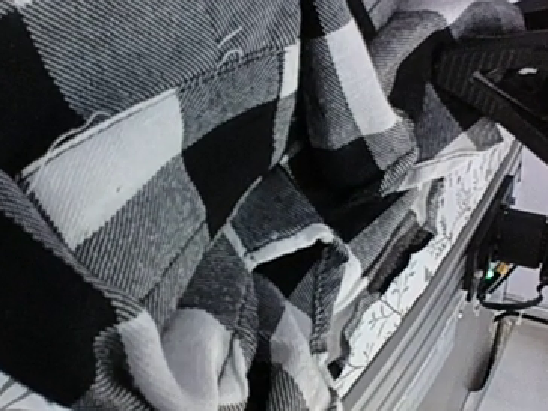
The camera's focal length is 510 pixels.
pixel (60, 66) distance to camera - 0.090 m.
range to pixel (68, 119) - 0.095 m.
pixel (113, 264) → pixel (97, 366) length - 0.023 m.
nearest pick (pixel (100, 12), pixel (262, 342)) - Pixel (100, 12).
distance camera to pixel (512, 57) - 0.172 m.
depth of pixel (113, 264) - 0.094 m.
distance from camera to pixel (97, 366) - 0.077 m.
